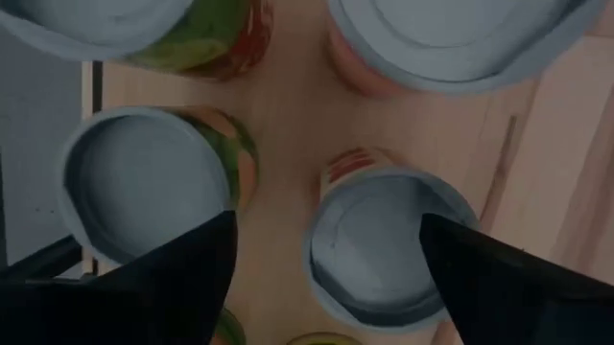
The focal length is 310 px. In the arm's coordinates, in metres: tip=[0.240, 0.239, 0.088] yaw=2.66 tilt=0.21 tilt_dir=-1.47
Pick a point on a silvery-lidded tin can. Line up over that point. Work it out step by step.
Silvery-lidded tin can: at (385, 243)
Where the gripper would land: (338, 222)
Offset right in the image ≈ 0.018 m
Offset up in the image ≈ -0.009 m
Image right, in the arm's axes = (cos(yaw), sin(yaw)) = (cos(2.66), sin(2.66)) = (-0.886, 0.463)
Image up, in the arm's axes = (-sin(yaw), cos(yaw)) = (-0.463, -0.886)
Move = offset right × image right + offset up × image up = 0.018 × (-0.886, 0.463) + (-0.009) × (-0.463, -0.886) = (-0.012, 0.016) m
Goal = tip + move = (0.240, 0.239) + (-0.012, 0.016) = (0.228, 0.255) m
Distance to move = √((-0.012)² + 0.016²) = 0.02000 m
Lined up to begin with (within 0.02 m)? 0.02000 ≥ 0.02, so no
